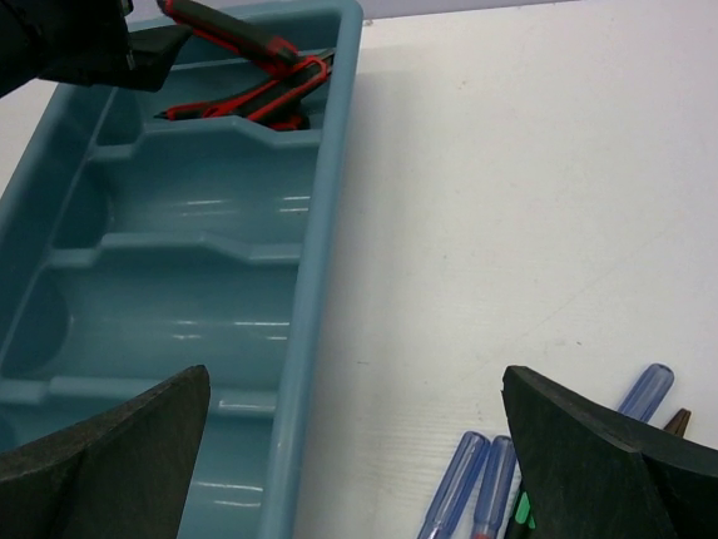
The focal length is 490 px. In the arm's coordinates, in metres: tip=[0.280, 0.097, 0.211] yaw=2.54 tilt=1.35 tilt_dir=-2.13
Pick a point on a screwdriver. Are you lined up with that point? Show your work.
Screwdriver: pixel (446, 508)
Spot straight below the gripper: (421, 488)
Gap right in the image ≈ 0.016 m
Gap up in the image ≈ -0.014 m
Image right, in the arm's axes = (cos(yaw), sin(yaw)) = (cos(2.54), sin(2.54)) = (-0.824, 0.566)
Image up, in the arm's axes = (-sin(yaw), cos(yaw)) = (-0.566, -0.824)
Move = gap right * image right + gap up * image up = 0.016 * (-0.824, 0.566) + (-0.014) * (-0.566, -0.824) = (-0.005, 0.021) m
Goal = tip + move = (0.280, 0.097) + (-0.005, 0.021) = (0.275, 0.118) m
Length of the move = sqrt((-0.005)^2 + 0.021^2) = 0.022 m
Lined up (within 0.02 m)? 0.022 >= 0.02, so no
